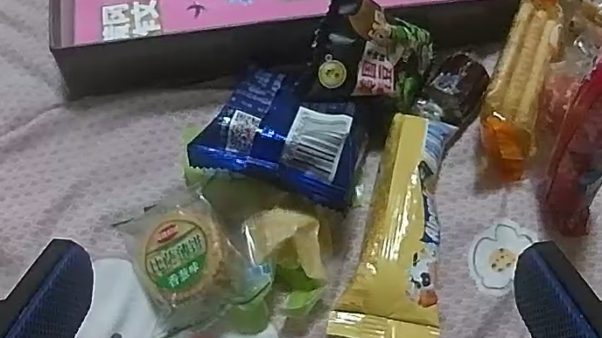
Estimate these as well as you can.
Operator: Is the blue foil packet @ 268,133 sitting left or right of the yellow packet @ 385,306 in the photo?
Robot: Left
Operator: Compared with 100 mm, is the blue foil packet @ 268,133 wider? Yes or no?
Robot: No
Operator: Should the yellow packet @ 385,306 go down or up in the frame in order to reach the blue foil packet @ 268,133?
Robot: Up
